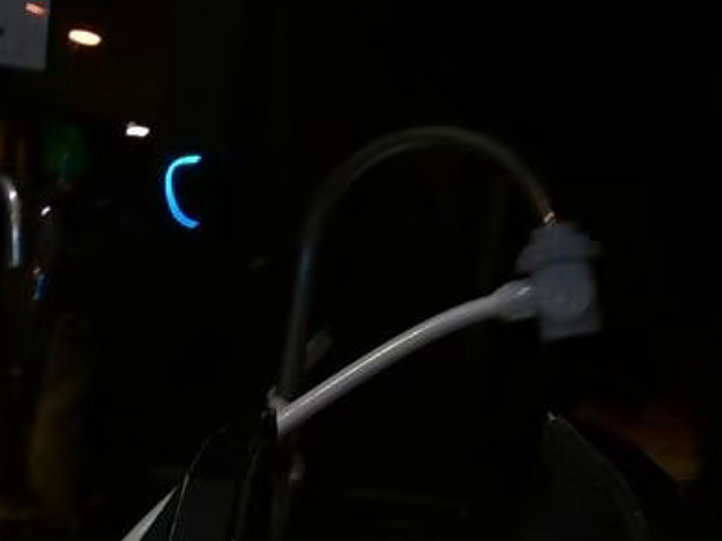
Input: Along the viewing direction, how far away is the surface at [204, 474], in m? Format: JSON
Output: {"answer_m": 0.086}
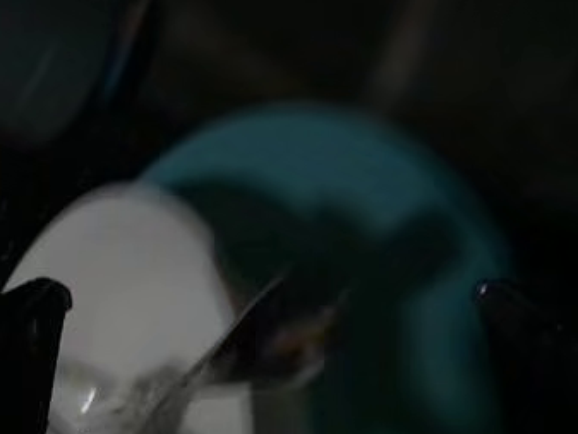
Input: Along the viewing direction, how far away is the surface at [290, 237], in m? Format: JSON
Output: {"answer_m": 0.200}
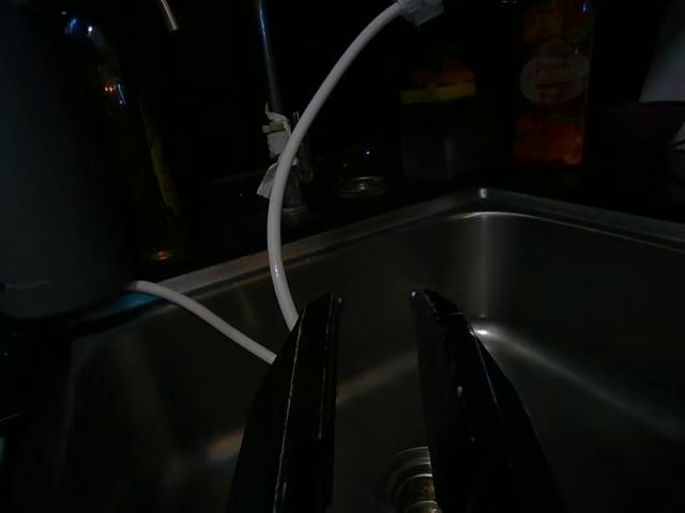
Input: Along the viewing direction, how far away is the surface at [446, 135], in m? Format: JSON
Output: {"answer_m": 0.571}
